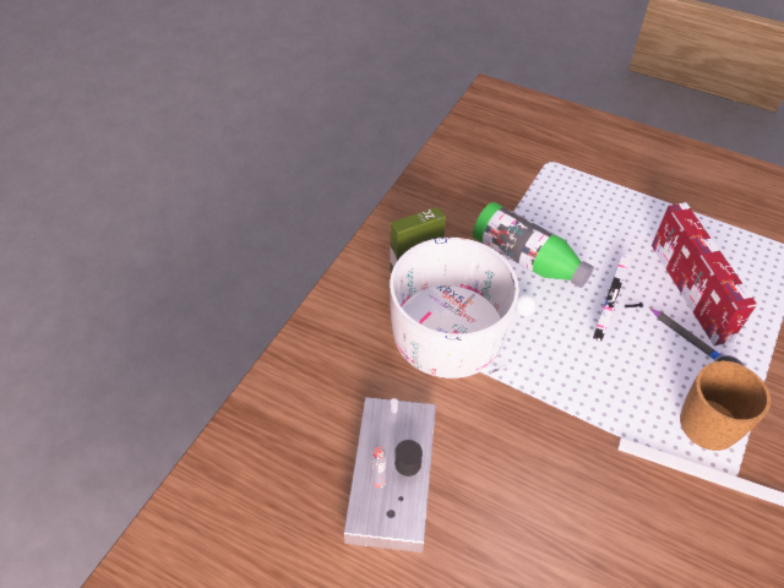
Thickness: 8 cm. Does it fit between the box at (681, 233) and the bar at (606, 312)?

no

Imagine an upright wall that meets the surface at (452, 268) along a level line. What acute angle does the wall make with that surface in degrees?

3 degrees

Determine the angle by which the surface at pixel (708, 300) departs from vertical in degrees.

0 degrees

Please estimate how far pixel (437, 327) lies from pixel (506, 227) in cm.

15 cm

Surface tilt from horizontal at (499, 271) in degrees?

89 degrees

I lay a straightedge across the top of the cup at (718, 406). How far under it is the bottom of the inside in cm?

6 cm

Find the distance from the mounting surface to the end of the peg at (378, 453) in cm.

6 cm

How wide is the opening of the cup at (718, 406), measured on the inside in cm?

6 cm

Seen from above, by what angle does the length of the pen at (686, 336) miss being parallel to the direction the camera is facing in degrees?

42 degrees

